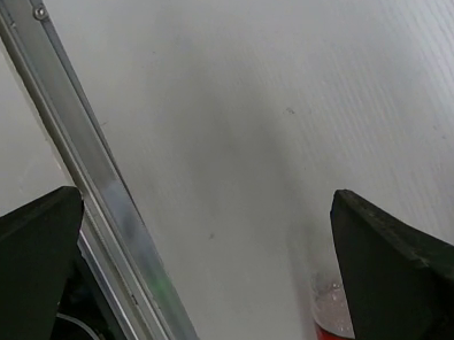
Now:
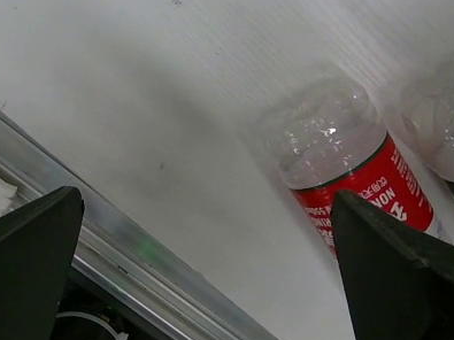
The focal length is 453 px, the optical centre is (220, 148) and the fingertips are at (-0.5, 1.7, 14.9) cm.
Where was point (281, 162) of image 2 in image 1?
[317, 286]
